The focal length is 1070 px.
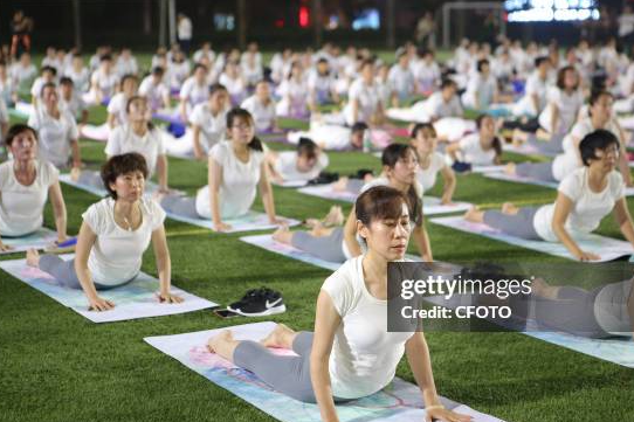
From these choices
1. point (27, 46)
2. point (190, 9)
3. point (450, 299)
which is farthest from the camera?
point (190, 9)

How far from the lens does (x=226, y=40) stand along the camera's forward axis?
1530 inches

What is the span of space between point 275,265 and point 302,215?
1.92 metres

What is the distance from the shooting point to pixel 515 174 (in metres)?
10.8

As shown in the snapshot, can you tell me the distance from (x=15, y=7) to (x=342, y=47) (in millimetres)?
11708

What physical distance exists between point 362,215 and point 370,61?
12.1m

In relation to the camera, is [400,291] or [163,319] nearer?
[400,291]

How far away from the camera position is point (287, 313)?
585 centimetres

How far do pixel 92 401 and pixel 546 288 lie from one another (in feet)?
8.46

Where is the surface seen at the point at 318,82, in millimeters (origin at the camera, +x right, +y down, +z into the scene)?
(31, -2272, 18905)

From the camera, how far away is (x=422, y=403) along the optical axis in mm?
4403

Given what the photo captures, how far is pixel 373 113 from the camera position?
15309 millimetres

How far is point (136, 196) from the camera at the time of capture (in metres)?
5.84

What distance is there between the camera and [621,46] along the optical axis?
25.5 metres

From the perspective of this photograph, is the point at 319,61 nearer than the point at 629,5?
Yes

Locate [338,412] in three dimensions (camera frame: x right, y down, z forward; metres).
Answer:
(0.09, 0.81, 4.29)

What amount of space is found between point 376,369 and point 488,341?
50.5 inches

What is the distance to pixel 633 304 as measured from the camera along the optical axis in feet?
15.0

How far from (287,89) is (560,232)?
1075 centimetres

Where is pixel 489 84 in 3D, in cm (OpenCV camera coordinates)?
(295, -216, 1826)

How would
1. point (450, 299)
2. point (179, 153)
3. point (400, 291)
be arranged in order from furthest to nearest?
point (179, 153) > point (450, 299) > point (400, 291)

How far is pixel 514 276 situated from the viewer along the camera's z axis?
6.40m

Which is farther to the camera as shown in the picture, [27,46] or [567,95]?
[27,46]
